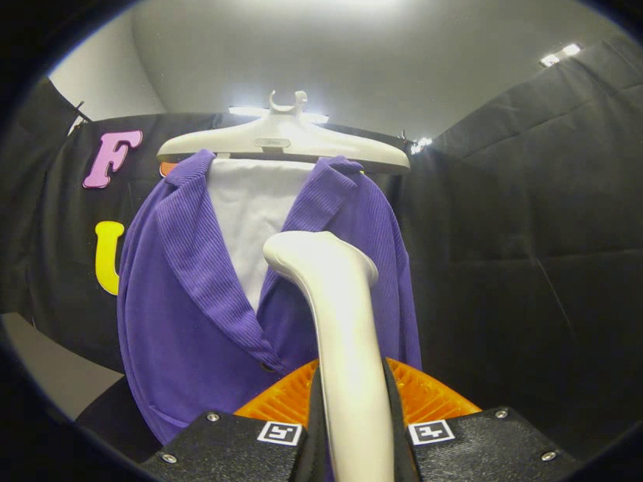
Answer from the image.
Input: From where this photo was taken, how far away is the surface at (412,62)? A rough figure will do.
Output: 1.55 m
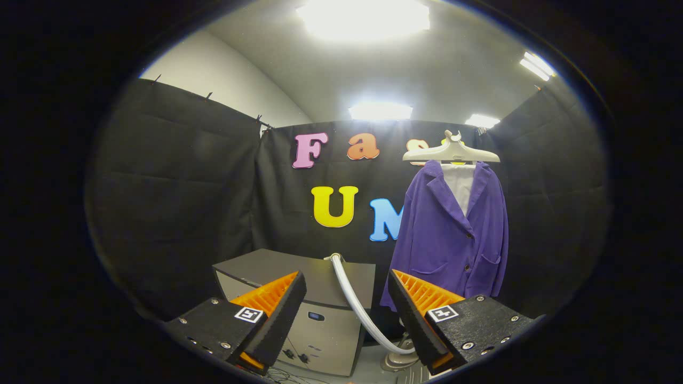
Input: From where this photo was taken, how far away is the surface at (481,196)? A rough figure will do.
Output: 0.44 m
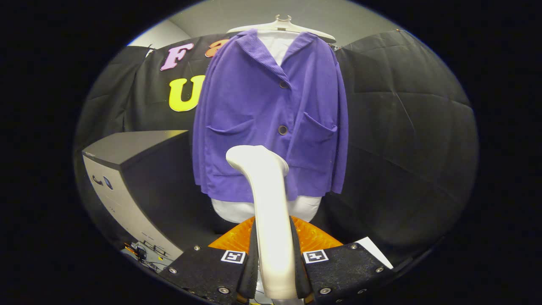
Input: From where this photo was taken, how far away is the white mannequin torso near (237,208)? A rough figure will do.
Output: 0.37 m
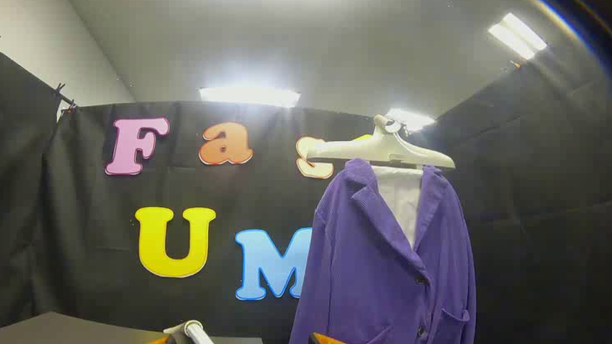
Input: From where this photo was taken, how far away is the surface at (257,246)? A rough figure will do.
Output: 0.97 m
